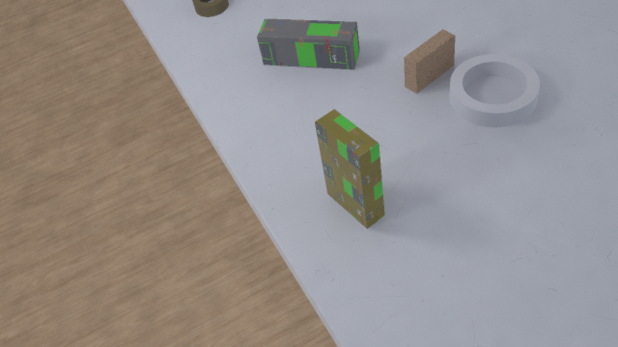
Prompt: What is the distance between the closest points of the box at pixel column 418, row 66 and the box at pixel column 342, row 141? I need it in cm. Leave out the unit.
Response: 16.4

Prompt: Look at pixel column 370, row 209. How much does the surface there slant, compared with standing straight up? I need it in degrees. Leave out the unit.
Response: 0

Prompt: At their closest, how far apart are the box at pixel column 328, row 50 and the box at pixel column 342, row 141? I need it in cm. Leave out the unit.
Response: 19.2

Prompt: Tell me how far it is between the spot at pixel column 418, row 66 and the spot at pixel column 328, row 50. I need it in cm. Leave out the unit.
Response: 12.7

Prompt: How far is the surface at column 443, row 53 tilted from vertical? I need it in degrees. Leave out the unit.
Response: 0

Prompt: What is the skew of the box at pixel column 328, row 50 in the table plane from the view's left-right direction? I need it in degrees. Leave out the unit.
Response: 13

